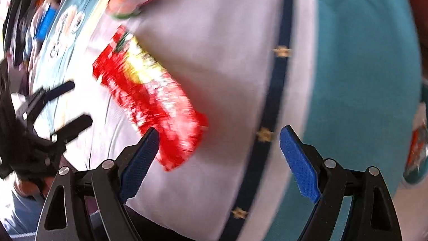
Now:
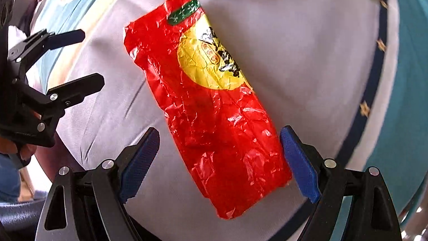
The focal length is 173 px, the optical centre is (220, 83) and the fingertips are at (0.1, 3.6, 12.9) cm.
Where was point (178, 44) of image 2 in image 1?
[123, 64]
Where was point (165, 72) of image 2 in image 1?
[119, 83]
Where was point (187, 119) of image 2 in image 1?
[137, 109]
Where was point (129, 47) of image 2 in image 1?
[96, 76]
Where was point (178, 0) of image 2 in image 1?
[117, 35]
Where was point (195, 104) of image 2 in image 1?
[136, 96]
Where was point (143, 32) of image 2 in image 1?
[102, 64]
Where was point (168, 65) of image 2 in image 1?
[119, 78]
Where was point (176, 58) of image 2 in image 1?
[123, 72]
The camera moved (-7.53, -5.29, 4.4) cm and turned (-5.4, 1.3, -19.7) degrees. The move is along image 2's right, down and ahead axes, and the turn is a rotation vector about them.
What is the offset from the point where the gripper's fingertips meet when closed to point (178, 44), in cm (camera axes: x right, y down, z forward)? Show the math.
In image 1: (123, 64)
Lens distortion: too large to triangulate
Depth: about 14.7 cm
Right of the camera: about -3.7 cm
Down from the camera: about -3.5 cm
Offset = (right, down, depth) - fingertips = (-3.7, -3.5, 14.7) - (0.1, 3.6, 12.9) = (-3.8, -7.1, 1.8) cm
Between the fingers? no
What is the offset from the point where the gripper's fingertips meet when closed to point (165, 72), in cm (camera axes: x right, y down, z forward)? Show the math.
In image 1: (119, 83)
Lens distortion: too large to triangulate
Depth: about 14.0 cm
Right of the camera = (x - centre x) * depth / focal length = (165 - 220) * 14.0 / 173 = -4.5 cm
Down from the camera = (y - centre y) * depth / focal length = (72 - 83) * 14.0 / 173 = -0.9 cm
Offset = (right, down, depth) - fingertips = (-4.5, -0.9, 14.0) - (0.1, 3.6, 12.9) = (-4.6, -4.5, 1.1) cm
Between the fingers? no
